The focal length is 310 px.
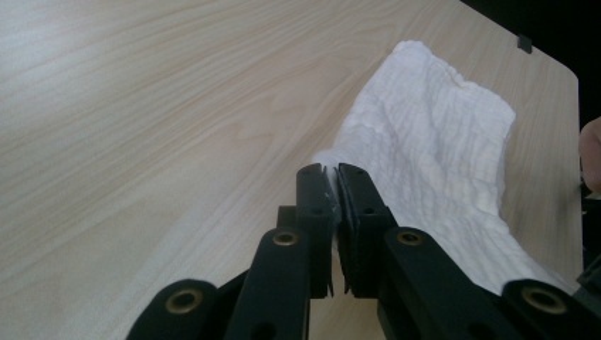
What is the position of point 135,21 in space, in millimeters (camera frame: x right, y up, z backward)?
(-125, 112, -230)

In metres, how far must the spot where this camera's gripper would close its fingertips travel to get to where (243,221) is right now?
0.07

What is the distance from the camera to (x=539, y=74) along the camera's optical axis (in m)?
0.40

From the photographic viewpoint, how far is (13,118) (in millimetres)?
163

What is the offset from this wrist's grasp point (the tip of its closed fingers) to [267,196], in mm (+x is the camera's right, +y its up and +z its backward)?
(-29, -8, -70)

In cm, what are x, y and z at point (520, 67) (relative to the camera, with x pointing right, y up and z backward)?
(28.4, 13.3, -39.3)

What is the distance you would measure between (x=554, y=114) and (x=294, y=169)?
0.34 meters

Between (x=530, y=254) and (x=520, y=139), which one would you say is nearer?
(x=530, y=254)

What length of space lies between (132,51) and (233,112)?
0.08 m

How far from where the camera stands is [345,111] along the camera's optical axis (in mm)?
245

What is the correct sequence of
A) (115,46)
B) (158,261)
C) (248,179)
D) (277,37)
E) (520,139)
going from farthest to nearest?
1. (520,139)
2. (277,37)
3. (115,46)
4. (248,179)
5. (158,261)

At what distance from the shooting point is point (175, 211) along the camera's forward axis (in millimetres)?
162

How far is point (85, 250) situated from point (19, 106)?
95 millimetres

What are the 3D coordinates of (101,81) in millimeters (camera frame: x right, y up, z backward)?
(-126, 56, -193)

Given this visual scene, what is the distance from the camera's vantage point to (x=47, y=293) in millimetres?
128

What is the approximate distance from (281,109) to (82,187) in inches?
5.15

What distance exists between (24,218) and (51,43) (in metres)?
0.12

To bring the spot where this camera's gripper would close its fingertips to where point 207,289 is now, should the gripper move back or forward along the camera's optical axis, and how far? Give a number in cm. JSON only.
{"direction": "back", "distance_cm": 5.3}

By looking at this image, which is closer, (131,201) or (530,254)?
(131,201)

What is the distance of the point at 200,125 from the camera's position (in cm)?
19.7

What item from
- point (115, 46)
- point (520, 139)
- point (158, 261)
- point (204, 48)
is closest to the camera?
point (158, 261)

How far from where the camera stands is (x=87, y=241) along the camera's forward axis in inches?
5.61

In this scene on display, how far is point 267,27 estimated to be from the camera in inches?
10.86

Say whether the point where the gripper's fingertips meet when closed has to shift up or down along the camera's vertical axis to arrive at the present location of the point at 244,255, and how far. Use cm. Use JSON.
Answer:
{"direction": "down", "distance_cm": 3.7}

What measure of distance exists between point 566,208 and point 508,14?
0.36 meters

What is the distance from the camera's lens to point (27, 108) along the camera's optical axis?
0.553 ft

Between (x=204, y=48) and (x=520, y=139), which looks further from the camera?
(x=520, y=139)
